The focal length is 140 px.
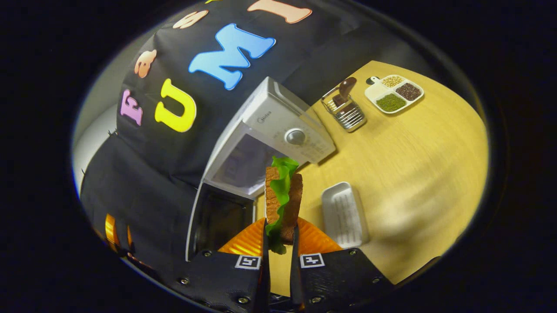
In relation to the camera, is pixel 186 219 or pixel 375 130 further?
pixel 186 219

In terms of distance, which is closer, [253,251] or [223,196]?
[253,251]

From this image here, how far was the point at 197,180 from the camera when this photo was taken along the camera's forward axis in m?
0.848

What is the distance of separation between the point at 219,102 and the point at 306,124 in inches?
20.22

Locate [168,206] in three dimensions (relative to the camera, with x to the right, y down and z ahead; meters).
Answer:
(-0.806, 0.387, 0.715)

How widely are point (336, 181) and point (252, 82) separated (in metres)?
0.553

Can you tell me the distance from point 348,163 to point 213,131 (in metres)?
0.665

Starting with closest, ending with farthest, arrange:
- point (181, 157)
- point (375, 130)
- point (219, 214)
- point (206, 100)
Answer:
point (375, 130) < point (219, 214) < point (206, 100) < point (181, 157)

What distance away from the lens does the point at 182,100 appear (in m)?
0.525

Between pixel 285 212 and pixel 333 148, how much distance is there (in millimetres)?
277

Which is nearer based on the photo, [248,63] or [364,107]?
[364,107]

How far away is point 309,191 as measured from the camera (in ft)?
1.247

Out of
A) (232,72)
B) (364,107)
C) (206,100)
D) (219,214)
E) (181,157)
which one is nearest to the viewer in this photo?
(364,107)

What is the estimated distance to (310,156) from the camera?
36.1cm

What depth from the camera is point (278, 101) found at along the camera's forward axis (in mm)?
238

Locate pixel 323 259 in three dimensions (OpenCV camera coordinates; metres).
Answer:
(0.026, 0.066, 0.058)

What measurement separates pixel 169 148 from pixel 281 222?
3.071 ft

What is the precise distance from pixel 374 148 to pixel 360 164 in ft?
0.184

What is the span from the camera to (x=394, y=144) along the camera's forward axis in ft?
0.743

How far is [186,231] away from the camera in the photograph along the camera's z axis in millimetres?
788

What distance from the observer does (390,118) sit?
251mm

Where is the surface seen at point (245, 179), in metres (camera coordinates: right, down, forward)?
(-0.135, 0.089, 0.533)

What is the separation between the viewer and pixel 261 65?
0.458m
